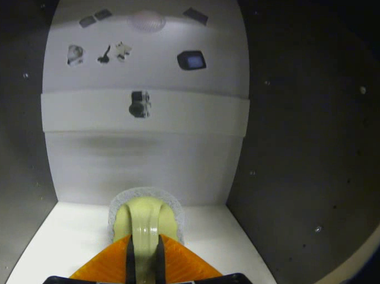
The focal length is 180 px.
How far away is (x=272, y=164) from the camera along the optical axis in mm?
238

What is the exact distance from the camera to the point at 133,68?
24.1cm

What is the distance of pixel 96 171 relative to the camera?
0.862ft

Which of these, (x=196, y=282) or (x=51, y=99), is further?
(x=51, y=99)

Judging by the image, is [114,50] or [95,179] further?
[95,179]

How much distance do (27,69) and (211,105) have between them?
28.7 cm

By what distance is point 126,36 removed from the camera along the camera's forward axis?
0.23 metres

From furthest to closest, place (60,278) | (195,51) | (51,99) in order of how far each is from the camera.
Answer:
(195,51) > (51,99) > (60,278)

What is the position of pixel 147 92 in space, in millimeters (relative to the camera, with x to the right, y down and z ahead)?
(-60, -86, 254)

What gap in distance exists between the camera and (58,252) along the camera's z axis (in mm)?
143

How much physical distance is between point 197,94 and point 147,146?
0.399 feet

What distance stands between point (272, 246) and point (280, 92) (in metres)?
0.24

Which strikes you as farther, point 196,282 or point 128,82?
point 128,82

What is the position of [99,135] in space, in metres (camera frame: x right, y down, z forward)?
(-0.135, -0.013, 0.250)

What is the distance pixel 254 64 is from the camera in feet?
0.88

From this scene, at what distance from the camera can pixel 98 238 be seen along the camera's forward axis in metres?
0.20

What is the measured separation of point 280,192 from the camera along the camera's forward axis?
0.21 metres

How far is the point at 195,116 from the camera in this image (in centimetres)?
28.1

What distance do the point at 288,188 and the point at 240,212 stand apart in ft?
0.42

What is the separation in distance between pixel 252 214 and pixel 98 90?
32.6cm

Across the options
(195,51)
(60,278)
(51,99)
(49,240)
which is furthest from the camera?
(195,51)

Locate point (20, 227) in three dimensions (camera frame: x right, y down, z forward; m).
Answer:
(-0.213, 0.126, 0.129)

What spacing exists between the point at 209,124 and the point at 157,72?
0.402 ft
